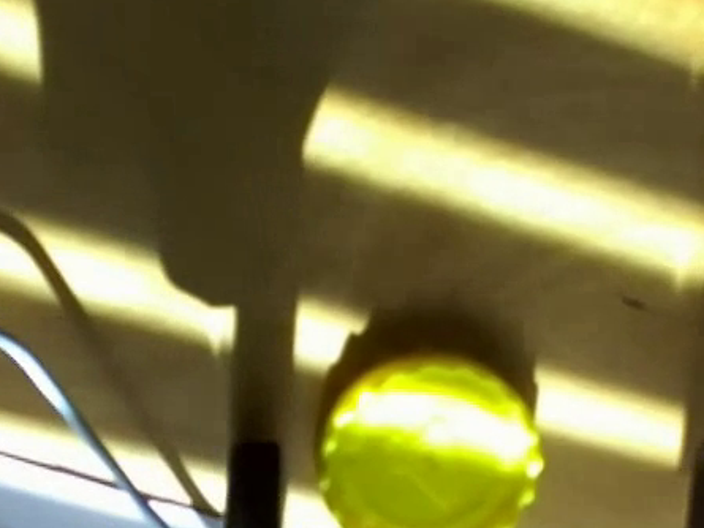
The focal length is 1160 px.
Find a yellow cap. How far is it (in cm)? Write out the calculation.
Location: (427, 441)
Edge pixels: (322, 494), (533, 423)
Size in the image = √((533 - 322)² + (494 - 423)²) = 223 px
Real size ≈ 3.1 cm
Depth = focal length · real size / size in the image = 1160 · 3.1 / 223 = 16.1 cm
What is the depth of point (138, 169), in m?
0.150
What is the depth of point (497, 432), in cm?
16.0
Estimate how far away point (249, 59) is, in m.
0.146
